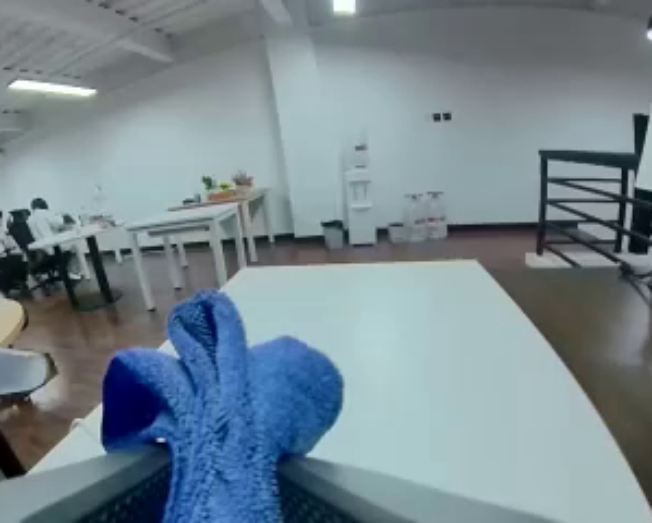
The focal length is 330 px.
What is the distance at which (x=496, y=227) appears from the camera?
4009 mm

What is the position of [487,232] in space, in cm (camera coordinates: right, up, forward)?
(191.7, 35.0, 394.2)

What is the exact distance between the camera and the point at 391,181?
393.0 centimetres

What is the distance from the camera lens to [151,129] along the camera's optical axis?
390.9cm

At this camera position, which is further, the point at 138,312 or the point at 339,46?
the point at 339,46

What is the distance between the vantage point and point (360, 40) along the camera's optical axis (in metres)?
3.516

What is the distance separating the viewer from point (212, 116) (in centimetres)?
388.9

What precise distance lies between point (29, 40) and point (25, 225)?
2182 millimetres

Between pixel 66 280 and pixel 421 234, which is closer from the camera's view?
pixel 66 280

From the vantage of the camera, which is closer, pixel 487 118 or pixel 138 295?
pixel 138 295

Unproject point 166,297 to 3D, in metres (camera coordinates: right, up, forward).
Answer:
(-1.463, -0.334, 2.785)

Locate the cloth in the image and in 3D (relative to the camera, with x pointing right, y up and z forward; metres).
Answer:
[216, 513], at (-0.023, -0.062, 0.065)

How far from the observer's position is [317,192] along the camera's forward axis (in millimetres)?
3980

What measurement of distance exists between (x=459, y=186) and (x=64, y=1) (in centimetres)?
449.5

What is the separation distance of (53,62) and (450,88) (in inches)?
191.56

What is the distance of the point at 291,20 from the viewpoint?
3345 mm

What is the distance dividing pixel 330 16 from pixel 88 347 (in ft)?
13.943

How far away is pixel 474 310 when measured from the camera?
57.5 centimetres
